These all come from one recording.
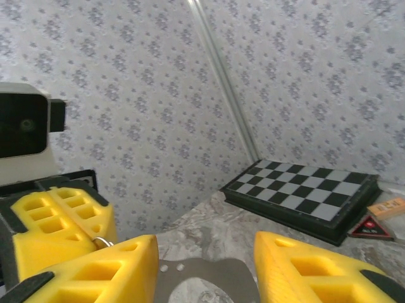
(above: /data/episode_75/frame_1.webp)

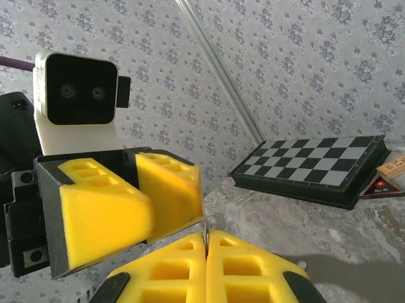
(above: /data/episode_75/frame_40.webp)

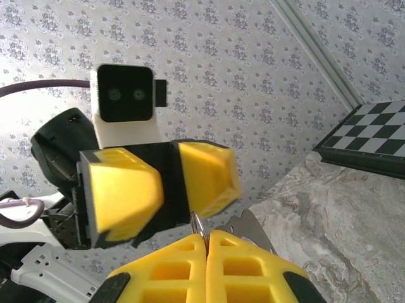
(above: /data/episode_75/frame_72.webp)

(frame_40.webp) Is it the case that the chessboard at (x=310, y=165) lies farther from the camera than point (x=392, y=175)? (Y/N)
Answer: Y
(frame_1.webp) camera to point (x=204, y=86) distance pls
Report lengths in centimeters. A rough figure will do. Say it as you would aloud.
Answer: eighty-three centimetres
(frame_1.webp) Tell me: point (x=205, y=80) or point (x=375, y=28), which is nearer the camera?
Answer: point (x=375, y=28)
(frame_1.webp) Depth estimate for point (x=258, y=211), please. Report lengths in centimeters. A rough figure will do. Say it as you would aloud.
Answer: sixty-two centimetres
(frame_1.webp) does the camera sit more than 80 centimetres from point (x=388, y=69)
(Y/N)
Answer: N
